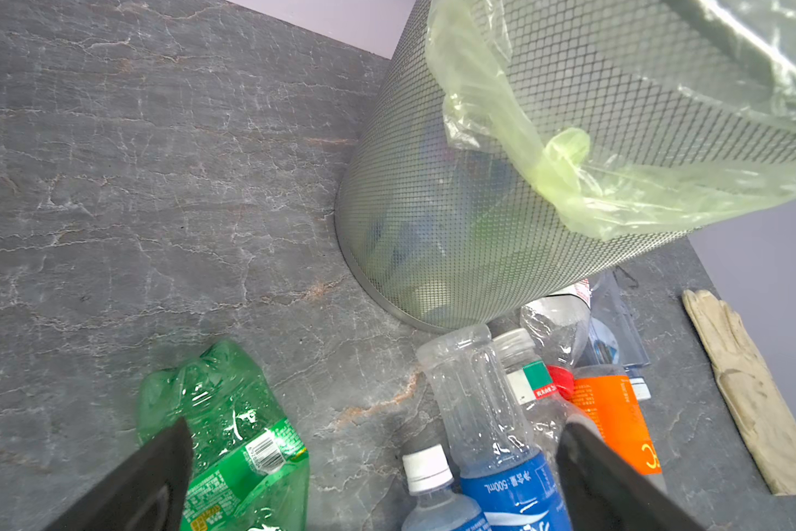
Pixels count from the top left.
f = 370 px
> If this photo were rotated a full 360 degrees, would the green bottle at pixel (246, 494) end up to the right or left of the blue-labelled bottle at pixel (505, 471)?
Left.
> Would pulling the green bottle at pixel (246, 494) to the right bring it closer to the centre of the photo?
Yes.
